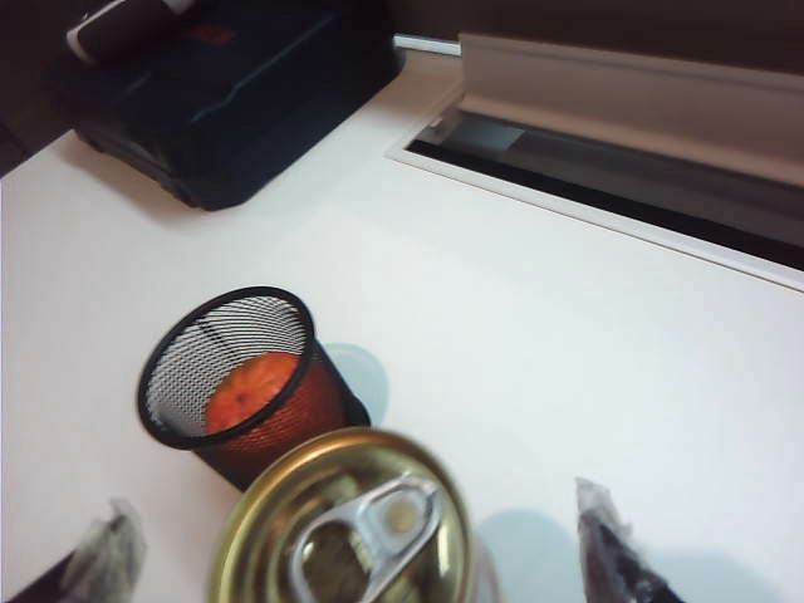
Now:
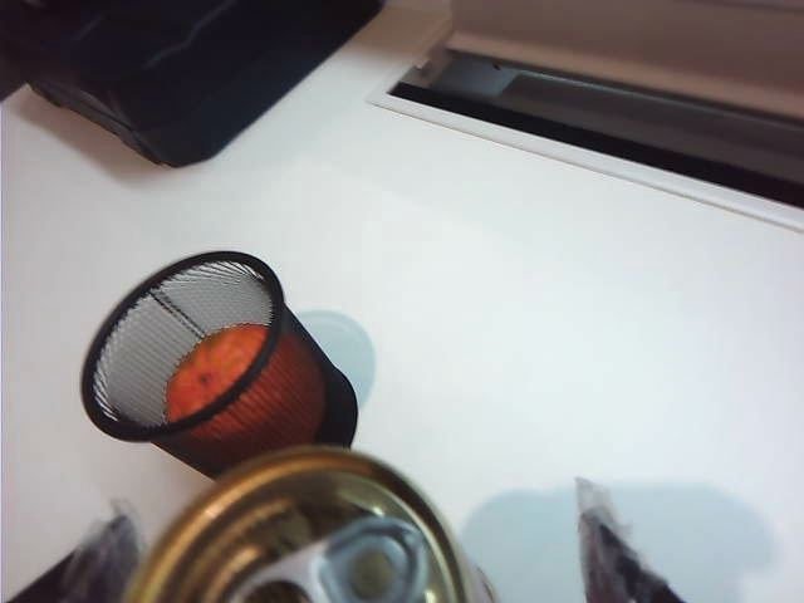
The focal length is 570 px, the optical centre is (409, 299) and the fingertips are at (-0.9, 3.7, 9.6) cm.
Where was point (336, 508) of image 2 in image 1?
[376, 473]
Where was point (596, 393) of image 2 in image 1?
[591, 421]
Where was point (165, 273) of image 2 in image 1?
[210, 305]
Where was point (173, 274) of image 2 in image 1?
[217, 306]
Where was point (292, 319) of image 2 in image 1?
[319, 349]
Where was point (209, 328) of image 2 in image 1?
[244, 355]
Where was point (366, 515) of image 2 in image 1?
[399, 476]
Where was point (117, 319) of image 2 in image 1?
[167, 345]
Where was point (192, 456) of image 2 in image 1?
[227, 465]
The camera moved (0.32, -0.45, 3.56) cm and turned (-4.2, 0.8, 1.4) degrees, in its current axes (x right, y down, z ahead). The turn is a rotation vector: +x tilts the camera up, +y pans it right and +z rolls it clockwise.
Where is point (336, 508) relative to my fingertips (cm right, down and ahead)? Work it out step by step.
In image 1: (376, 473)
Lens distortion: small
Corrected for the turn = (376, 473) rotated by (4.2, -0.8, -1.4) degrees = (372, 429)
Parallax in y = 429 - 508 = -79 px
Pixels from centre = 429 - 299 = 130 px
Depth = (focal length * move down - pixels from centre * move ahead) / parallax = (570 * (-0.45) - 130 * 3.56) / (-79) = (-256.5 - 462.8) / (-79) = -719.3 / (-79) = 9.1 cm
Right of the camera = (x - centre x) * depth / focal length = (336 - 409) * 9.1 / 570 = -1.2 cm
Down from the camera = (y - centre y) * depth / focal length = (508 - 299) * 9.1 / 570 = 3.3 cm
Offset = (right, down, depth) - fingertips = (-1.2, 3.3, 9.1) - (-0.9, 3.7, 9.6) = (-0.3, -0.4, -0.5) cm
If I closed now, would that point be between the fingertips? yes
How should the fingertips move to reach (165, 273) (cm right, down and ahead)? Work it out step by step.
In image 1: (210, 305)
Lens distortion: small
Corrected for the turn = (210, 305) rotated by (4.2, -0.8, -1.4) degrees = (200, 268)
Parallax in x = 200 - 165 = 35 px
Pixels from centre = 200 - 409 = -209 px
Depth = (focal length * move right - pixels from centre * move ahead) / parallax = (570 * 0.32 - (-209) * 3.56) / 35 = (182.4 - (-744.04)) / 35 = 926.44 / 35 = 26.5 cm
Right of the camera = (x - centre x) * depth / focal length = (165 - 409) * 26.5 / 570 = -11.3 cm
Down from the camera = (y - centre y) * depth / focal length = (273 - 299) * 26.5 / 570 = -1.2 cm
Offset = (right, down, depth) - fingertips = (-11.3, -1.2, 26.5) - (-0.9, 3.7, 9.6) = (-10.4, -4.9, 16.9) cm
If I closed now, would that point be between the fingertips? no
